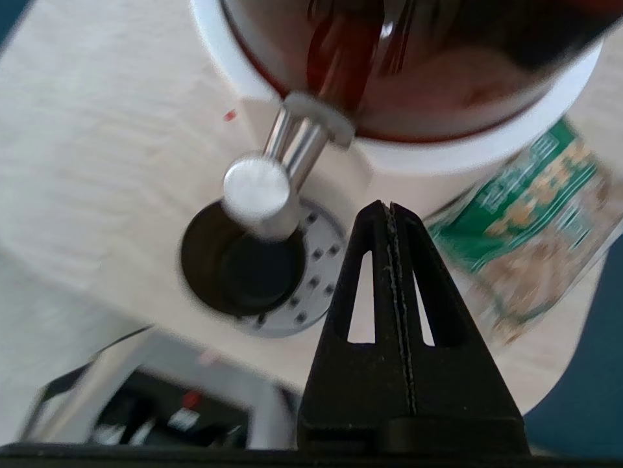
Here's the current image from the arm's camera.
(1) Depth check: is the tap near [261, 191] in front of the cup near [235, 266] from the camera's point of view?
Options: No | Yes
Solution: Yes
(2) Say whether the spot at pixel [530, 84] sits closer to the lens than the spot at pixel [585, 119] does.
Options: No | Yes
Solution: Yes
(3) The spot at pixel [76, 426] — depth?
Options: 147.2 cm | 401.8 cm | 243.2 cm | 89.1 cm
Solution: 89.1 cm
(4) Less than 40 cm between the lens and the spot at pixel [269, 164]?
Options: Yes | No
Solution: Yes
(5) Give the depth of the spot at pixel [174, 385] relative to the camera.
Options: 29.8 cm | 17.1 cm | 51.9 cm | 90.6 cm
Solution: 90.6 cm
(6) Determine the distance from the tap near [261, 191] to the spot at pixel [530, 84].
Options: 41.0 cm | 26.3 cm | 10.8 cm | 16.8 cm
Solution: 10.8 cm
(7) distance the cup near [235, 266] and the spot at pixel [588, 125]
Options: 41.2 cm | 6.9 cm | 12.5 cm | 22.7 cm
Solution: 41.2 cm
(8) Work out how far the spot at pixel [201, 89] is from the camera's viewpoint.
Options: 10.7 cm | 43.6 cm | 21.6 cm
Solution: 43.6 cm
